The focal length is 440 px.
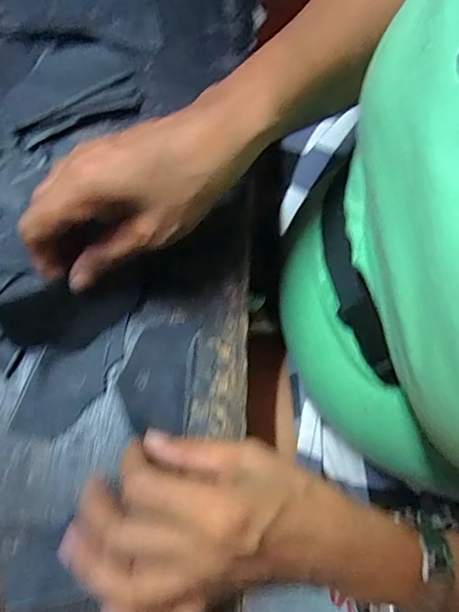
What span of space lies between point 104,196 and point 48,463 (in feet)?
0.51

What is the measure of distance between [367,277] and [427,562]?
15.1 cm

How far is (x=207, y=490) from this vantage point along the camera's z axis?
7.35 inches

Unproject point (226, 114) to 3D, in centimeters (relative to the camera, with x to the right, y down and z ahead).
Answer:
(-0.6, -8.9, 23.6)

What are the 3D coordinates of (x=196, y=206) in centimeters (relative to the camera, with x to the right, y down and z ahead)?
(-2.0, -4.6, 23.4)

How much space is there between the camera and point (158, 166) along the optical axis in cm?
22.0

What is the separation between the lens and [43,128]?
317 millimetres

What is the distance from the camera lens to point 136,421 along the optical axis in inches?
9.81

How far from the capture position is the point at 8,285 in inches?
10.34

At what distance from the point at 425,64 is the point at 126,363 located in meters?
0.20

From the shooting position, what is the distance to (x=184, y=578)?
0.579 ft

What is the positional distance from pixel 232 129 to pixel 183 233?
54 mm

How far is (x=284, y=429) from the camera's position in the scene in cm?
35.5

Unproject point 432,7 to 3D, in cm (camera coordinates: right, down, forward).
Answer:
(7.2, -10.7, 20.2)

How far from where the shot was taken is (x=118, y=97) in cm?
33.1

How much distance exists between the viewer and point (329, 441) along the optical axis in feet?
1.15
